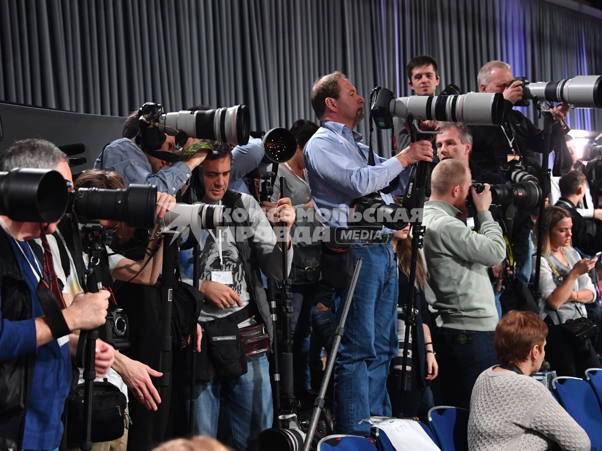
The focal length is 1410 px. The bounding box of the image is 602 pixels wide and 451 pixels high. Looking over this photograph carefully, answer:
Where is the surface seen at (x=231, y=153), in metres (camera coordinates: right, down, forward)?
(-0.27, -0.28, 5.37)

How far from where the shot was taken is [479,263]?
6.03 m

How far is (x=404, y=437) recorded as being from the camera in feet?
15.7

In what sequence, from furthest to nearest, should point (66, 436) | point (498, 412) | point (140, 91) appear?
point (140, 91) > point (498, 412) > point (66, 436)

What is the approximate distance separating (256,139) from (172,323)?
1.67 m

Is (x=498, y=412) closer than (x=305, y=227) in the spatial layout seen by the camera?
Yes

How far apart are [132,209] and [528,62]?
1231 cm

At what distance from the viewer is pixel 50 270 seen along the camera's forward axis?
3.41 m

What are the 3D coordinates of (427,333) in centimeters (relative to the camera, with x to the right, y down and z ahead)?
(54, 46, 603)

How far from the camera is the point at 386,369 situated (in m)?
5.73

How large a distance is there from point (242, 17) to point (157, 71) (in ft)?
4.41

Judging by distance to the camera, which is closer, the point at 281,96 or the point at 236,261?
the point at 236,261

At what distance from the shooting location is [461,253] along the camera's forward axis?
19.5 feet

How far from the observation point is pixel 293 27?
34.6 feet

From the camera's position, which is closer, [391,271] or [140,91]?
[391,271]

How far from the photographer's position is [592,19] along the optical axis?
16952mm

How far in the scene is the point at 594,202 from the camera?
31.0ft

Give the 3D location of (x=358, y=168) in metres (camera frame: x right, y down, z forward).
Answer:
(0.23, -0.23, 5.56)

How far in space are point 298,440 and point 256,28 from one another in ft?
19.2

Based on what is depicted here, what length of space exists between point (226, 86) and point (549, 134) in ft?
10.1

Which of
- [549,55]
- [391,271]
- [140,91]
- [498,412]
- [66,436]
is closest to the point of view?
[66,436]

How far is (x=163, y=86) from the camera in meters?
8.77

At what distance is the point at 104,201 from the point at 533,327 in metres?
2.27
